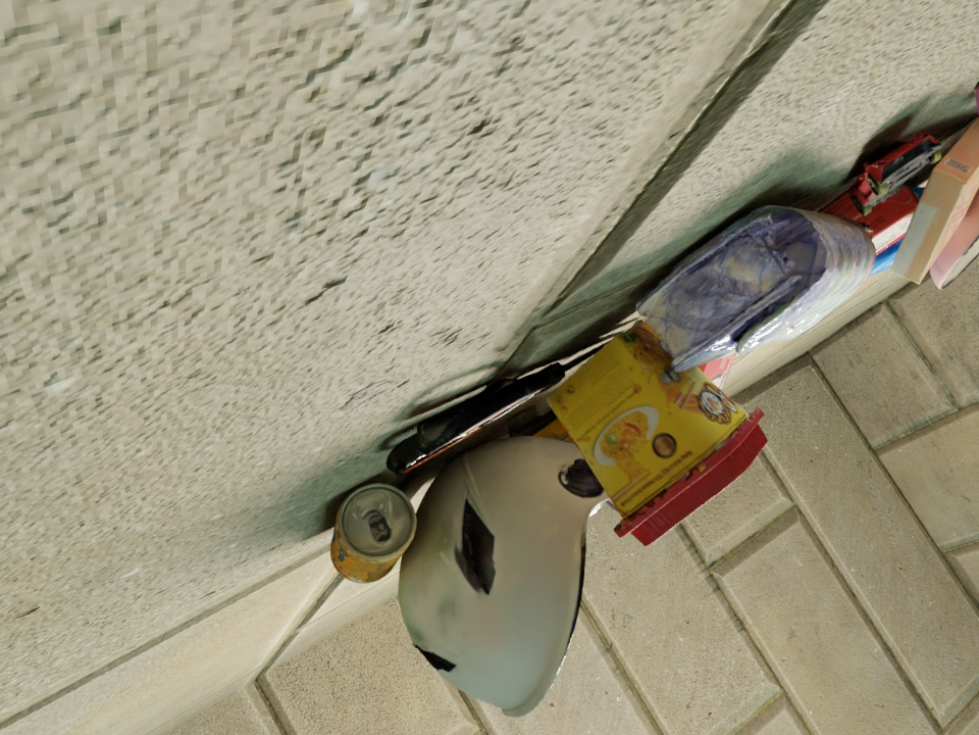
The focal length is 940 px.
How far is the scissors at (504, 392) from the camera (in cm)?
65.4
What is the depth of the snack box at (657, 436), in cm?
82.4
